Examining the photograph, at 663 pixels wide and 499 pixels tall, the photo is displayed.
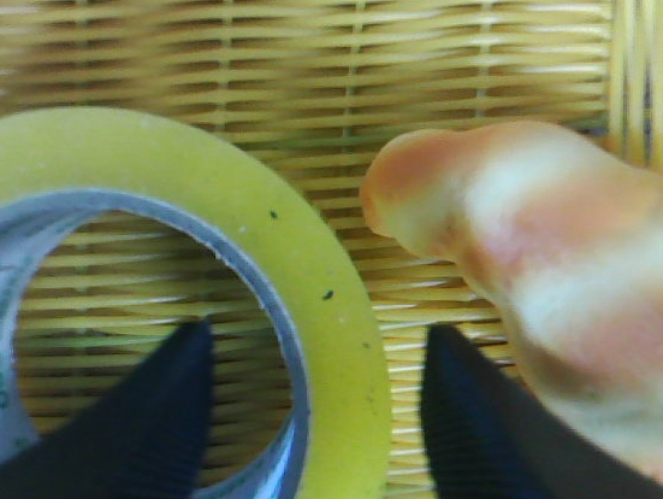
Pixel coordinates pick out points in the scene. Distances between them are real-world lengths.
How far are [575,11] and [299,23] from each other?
7.3cm

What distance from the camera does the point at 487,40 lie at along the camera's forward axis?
15.6cm

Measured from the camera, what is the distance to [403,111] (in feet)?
0.518

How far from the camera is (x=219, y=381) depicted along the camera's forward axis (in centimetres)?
16.3

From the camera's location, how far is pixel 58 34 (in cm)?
15.4

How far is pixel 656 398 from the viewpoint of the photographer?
108mm

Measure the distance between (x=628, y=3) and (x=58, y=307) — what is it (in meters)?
0.172

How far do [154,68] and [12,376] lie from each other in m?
0.091

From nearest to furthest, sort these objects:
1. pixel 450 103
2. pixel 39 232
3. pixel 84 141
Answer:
pixel 84 141 → pixel 39 232 → pixel 450 103

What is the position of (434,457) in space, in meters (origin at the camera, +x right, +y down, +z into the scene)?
(0.019, 0.039, 0.115)

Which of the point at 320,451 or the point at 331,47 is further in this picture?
the point at 331,47

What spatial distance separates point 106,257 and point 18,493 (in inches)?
4.00

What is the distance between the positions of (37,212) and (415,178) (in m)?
0.080

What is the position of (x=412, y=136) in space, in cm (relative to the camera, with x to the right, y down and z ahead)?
(2.0, -2.7, 14.3)

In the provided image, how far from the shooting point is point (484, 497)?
0.293 feet

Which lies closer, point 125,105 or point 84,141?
point 84,141

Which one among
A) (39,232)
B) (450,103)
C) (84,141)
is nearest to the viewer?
(84,141)

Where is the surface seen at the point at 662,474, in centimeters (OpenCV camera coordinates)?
(6.1, 4.1, 11.3)

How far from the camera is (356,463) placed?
0.385 feet

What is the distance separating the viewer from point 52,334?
0.533ft

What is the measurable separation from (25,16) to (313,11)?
2.99 inches

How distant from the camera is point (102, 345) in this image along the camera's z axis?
163mm

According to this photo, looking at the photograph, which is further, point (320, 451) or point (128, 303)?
point (128, 303)
